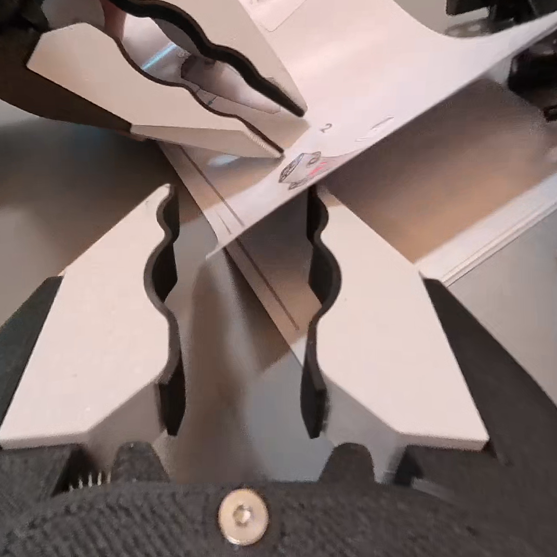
<question>The spot at pixel x=548, y=233 nearer to the lens than the spot at pixel x=344, y=117? (Y/N)</question>
<answer>Y</answer>
<question>How far away does the spot at pixel x=368, y=136 sit from the point where this was shot in mm? No need to be exact. Just the number.</question>
<answer>157</answer>
<question>In this picture, how far from the camera is the spot at pixel x=121, y=16 in mm? No need to be exact. Just the number.</question>
<answer>176</answer>
